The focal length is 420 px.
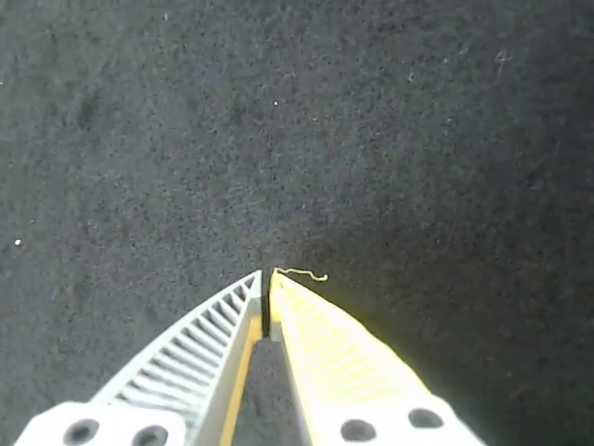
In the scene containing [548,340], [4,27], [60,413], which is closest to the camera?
[60,413]

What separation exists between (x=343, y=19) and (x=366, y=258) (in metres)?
0.089

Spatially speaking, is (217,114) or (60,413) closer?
(60,413)

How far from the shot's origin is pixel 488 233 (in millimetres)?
135

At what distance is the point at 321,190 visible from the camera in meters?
0.155

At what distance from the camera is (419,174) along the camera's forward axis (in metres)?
0.145

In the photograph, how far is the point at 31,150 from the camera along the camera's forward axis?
0.219 meters

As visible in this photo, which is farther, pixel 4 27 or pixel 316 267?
pixel 4 27

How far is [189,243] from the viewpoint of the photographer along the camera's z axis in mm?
178

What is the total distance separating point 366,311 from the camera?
14.8cm

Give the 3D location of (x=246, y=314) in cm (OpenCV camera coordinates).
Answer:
(-1.3, 2.4, 11.3)

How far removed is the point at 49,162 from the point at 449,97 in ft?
0.624

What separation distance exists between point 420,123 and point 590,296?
74 millimetres

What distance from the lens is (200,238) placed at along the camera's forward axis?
6.94 inches

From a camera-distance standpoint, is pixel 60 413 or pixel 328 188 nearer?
pixel 60 413

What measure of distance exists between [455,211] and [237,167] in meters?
0.086

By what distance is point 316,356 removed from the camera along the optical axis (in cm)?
9.7

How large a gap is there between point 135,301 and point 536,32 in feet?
0.602

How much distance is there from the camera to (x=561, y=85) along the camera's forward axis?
0.130 meters

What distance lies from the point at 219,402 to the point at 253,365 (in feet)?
0.245

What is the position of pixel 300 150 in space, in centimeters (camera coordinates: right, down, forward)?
(0.2, -2.8, 15.9)

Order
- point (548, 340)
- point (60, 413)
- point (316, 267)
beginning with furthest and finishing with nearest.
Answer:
point (316, 267) → point (548, 340) → point (60, 413)

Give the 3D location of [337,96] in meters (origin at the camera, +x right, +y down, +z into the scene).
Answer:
(0.015, -0.048, 0.157)
